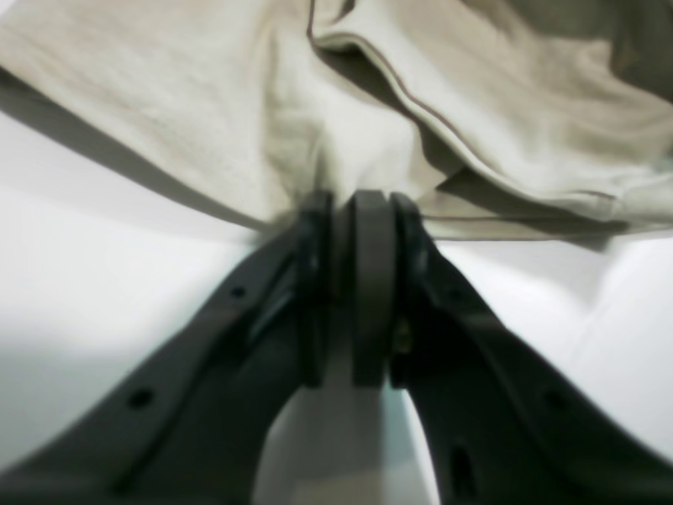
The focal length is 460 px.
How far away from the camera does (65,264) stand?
0.123m

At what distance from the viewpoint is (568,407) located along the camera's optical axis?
0.192ft

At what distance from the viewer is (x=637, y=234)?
134 mm

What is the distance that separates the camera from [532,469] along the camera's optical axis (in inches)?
2.14

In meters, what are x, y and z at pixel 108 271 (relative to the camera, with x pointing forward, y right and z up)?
(0.123, -0.060, -0.005)

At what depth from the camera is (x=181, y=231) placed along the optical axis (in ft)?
0.414

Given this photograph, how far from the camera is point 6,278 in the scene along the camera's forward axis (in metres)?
0.120

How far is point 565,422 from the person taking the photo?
0.185 ft

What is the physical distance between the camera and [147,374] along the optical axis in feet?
0.214

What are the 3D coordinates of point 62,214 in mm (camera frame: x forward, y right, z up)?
(128, -75, 10)

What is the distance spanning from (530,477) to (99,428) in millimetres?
53

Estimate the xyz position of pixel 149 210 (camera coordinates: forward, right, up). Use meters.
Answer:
(0.128, -0.052, 0.012)

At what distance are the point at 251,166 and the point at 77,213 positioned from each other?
0.165ft

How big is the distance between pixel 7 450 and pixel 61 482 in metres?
0.074

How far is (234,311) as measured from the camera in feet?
0.255

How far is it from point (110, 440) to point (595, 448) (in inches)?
2.25
